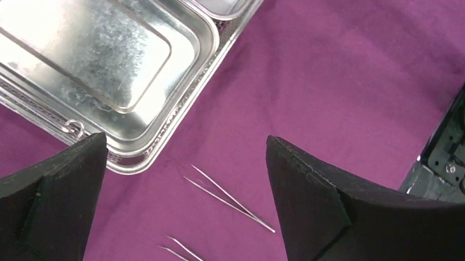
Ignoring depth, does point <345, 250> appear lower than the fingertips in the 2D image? Yes.
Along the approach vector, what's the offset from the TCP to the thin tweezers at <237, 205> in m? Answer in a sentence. The fingertips would draw level with the thin tweezers at <237, 205> after a forward move of 0.056m.
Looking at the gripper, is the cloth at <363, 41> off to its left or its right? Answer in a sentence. To center on the cloth at <363, 41>, the arm must translate right.
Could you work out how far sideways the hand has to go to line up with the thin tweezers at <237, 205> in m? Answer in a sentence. The side-to-side move that centers the gripper on the thin tweezers at <237, 205> is 0.058m to the right.
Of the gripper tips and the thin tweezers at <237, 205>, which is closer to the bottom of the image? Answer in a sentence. The thin tweezers at <237, 205> is nearer the bottom of the image than the gripper tips.
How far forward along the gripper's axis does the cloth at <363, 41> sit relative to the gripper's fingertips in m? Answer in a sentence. In the gripper's forward direction, the gap from the tips to the cloth at <363, 41> measures 0.227m.
